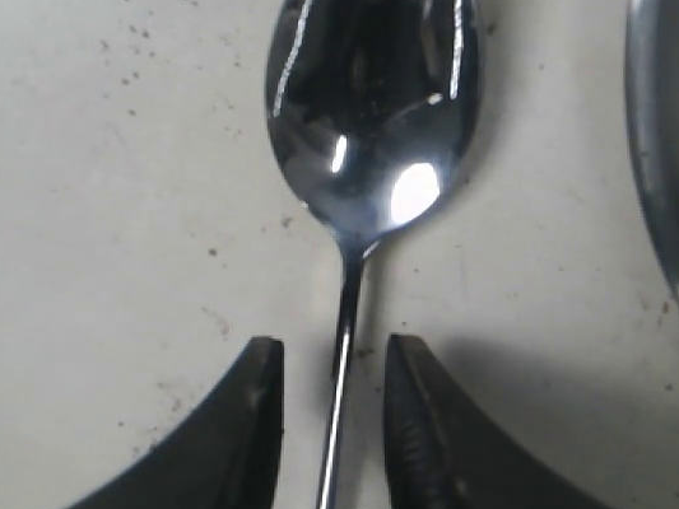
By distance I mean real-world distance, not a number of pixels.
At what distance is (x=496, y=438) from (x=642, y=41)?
0.069m

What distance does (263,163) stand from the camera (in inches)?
4.92

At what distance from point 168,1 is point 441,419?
0.089m

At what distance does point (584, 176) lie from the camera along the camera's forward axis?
0.122m

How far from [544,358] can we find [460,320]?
0.020 meters

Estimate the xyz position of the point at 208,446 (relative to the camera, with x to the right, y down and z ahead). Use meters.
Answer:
(-0.016, 0.024, 0.081)

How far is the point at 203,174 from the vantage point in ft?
0.415

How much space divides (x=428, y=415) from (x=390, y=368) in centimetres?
2.1

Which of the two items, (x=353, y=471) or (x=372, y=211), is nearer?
(x=372, y=211)

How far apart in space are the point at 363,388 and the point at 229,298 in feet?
0.116

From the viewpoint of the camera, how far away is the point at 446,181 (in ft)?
0.377

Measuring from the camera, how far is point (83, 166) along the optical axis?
0.418ft

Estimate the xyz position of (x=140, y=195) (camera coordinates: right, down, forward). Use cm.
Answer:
(-4.1, -1.2, 12.9)

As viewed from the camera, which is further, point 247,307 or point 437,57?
point 247,307

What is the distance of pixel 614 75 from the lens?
0.116 m

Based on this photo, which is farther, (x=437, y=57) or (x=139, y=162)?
(x=139, y=162)

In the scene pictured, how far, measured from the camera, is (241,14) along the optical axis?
11.6 centimetres

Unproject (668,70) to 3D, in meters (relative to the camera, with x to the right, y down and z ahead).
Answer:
(0.055, -0.031, 0.105)

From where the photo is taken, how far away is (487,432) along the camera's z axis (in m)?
0.085

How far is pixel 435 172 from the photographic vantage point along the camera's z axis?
0.114 m
